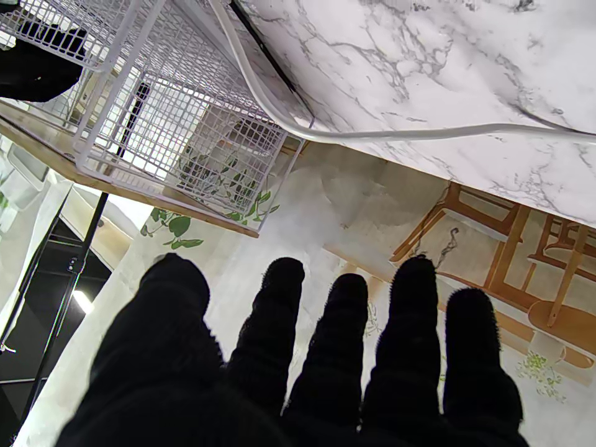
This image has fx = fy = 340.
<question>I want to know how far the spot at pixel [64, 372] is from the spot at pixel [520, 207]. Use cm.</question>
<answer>116.7</answer>
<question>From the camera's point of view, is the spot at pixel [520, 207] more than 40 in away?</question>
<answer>no</answer>
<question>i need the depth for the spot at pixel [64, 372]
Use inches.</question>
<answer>36.0</answer>
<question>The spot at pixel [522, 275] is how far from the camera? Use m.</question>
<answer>0.563</answer>
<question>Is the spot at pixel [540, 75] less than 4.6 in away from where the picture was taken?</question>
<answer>no</answer>
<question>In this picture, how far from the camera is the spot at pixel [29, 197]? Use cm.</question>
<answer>146.1</answer>
